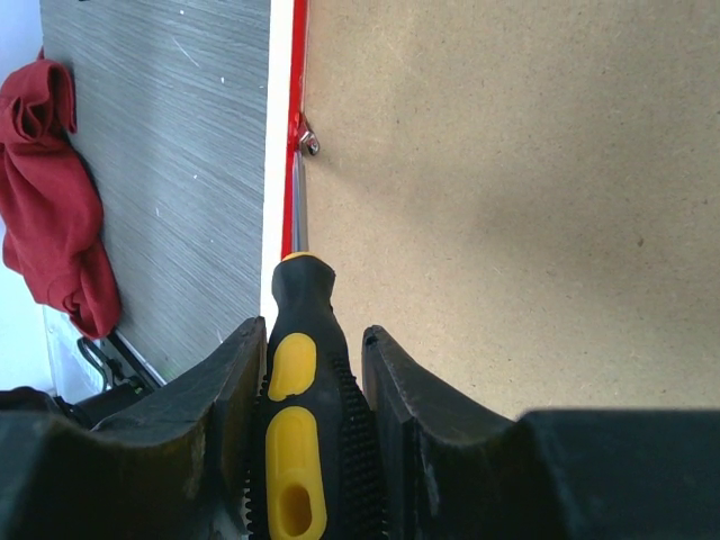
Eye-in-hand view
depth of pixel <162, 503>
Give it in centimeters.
5.5 cm.
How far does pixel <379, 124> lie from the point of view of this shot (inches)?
8.3 in.
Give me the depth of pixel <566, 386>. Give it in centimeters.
18.7 cm.
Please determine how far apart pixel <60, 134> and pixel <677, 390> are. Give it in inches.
20.4 in.
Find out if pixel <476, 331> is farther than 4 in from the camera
Yes.
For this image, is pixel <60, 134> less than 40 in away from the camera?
Yes.
